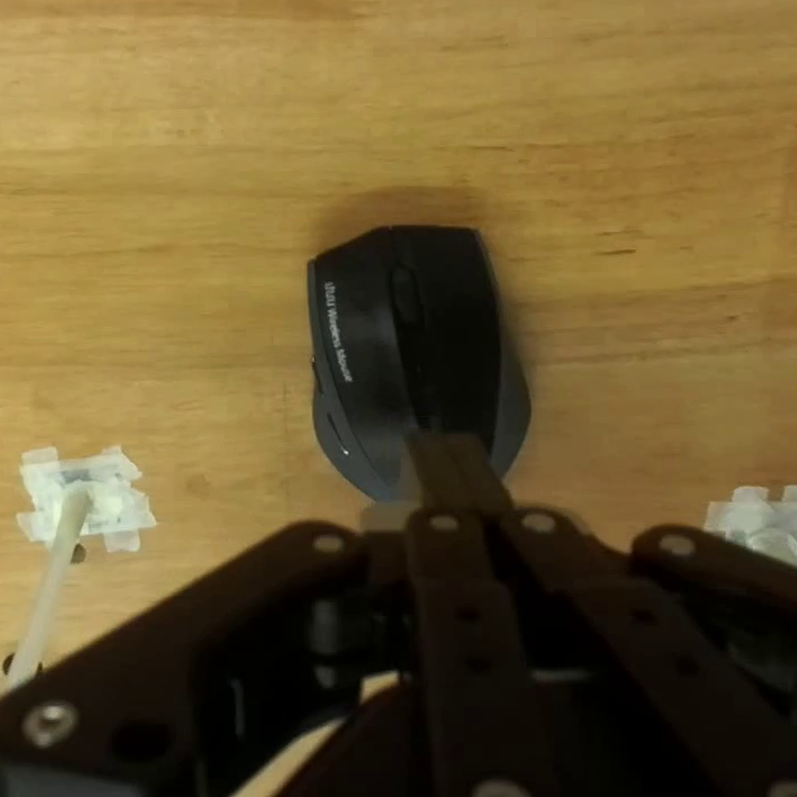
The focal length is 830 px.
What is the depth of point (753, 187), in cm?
26.1
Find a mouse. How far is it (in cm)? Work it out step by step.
Location: (363, 346)
Edge pixels: (315, 381), (506, 337)
Apparent size = √((506 - 315)² + (381 - 337)²) = 196 px
True size ≈ 6.1 cm
Distance from the camera = focal length × true size / apparent size = 830 × 6.1 / 196 = 25.8 cm
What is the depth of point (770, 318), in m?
0.279
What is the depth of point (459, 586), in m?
0.104
